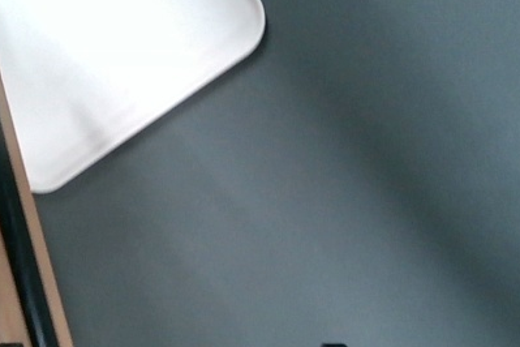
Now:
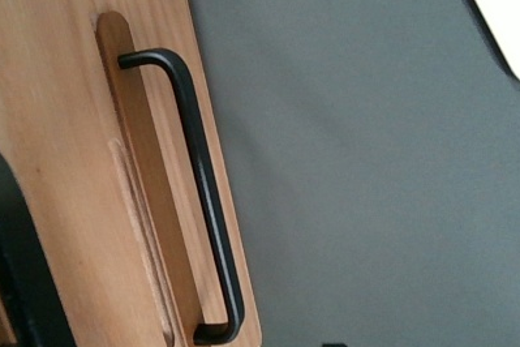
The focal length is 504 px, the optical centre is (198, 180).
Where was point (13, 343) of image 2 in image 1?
on the gripper
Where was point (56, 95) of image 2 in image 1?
out of view
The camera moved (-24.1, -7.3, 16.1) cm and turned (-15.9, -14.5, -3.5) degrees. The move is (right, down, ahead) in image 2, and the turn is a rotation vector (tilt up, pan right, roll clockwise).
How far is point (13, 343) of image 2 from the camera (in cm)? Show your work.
Same point in image 1: it moves with the camera, so can't triangulate
Estimated depth: about 14.1 cm
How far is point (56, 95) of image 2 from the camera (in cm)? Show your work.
Same point in image 1: out of view, so can't triangulate
Estimated depth: about 19.8 cm
